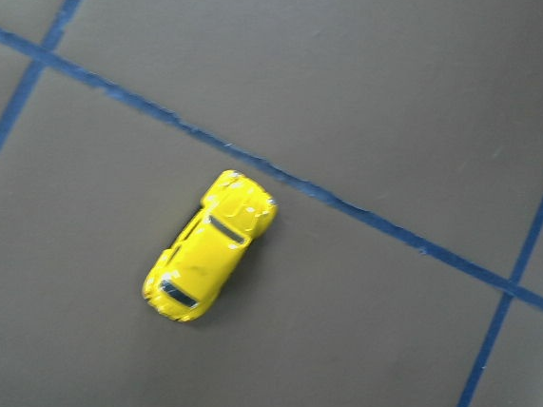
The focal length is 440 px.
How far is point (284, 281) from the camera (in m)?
0.326
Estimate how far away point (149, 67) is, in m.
0.314
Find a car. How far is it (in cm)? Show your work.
Pixel: (184, 281)
Opposite edges: (161, 313), (256, 183)
Span in the image = √((256 − 161)² + (313 − 183)²) = 161 px
Actual span ≈ 10.7 cm
Depth = focal length × actual span ÷ span in the image = 440 × 10.7 ÷ 161 = 29.2 cm
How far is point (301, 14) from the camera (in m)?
0.333
